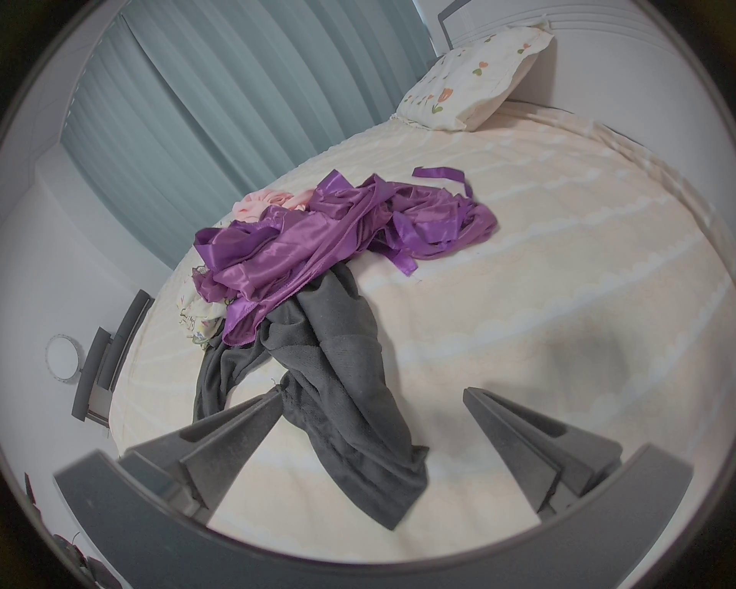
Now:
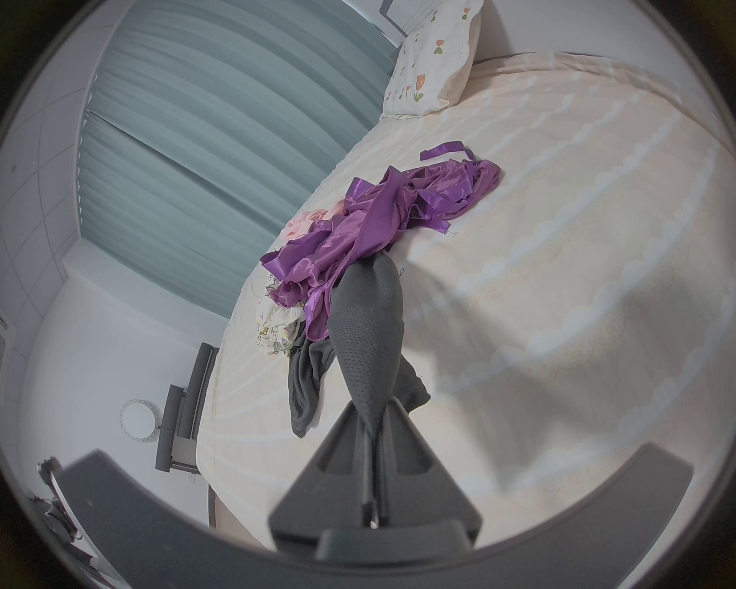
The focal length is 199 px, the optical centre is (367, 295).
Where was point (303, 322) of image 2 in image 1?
[224, 320]
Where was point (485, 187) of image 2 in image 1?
[473, 237]
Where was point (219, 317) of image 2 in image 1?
[165, 267]
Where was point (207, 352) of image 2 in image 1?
[143, 301]
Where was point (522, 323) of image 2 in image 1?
[459, 428]
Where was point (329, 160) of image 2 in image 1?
[326, 140]
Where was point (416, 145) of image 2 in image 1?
[414, 157]
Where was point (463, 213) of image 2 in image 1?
[437, 258]
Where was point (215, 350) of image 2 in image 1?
[151, 301]
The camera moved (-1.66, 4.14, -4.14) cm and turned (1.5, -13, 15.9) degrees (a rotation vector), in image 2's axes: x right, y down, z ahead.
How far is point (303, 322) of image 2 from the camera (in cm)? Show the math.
In image 1: (224, 320)
Lens distortion: too large to triangulate
Depth by eye ~ 30.4 cm
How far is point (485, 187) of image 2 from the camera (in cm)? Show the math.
In image 1: (473, 237)
Lens distortion: too large to triangulate
Depth by eye ~ 18.6 cm
